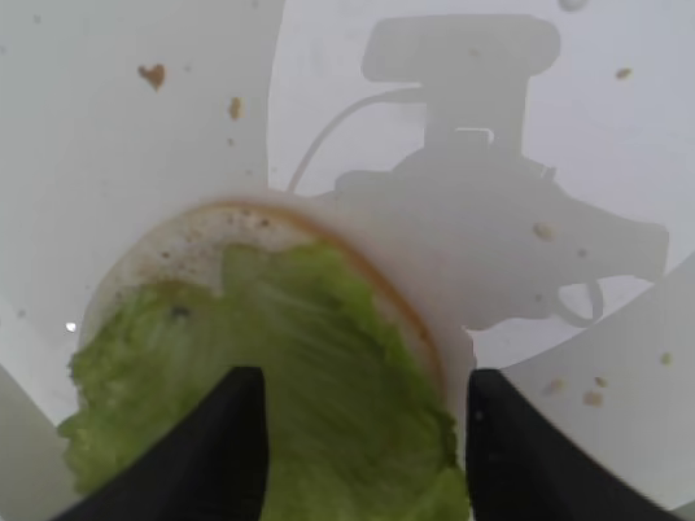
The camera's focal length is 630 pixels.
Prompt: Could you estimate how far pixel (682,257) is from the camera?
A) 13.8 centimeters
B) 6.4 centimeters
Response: A

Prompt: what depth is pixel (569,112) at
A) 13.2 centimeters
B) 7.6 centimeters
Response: A

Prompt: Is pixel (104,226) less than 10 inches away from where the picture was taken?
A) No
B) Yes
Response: B

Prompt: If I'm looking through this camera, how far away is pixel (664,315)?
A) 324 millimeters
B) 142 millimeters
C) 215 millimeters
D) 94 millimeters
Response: B

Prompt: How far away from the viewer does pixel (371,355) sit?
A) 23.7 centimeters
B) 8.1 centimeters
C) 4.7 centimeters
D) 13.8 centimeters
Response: D

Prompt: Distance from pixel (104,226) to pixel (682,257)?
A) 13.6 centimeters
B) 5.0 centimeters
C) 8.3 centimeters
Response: A

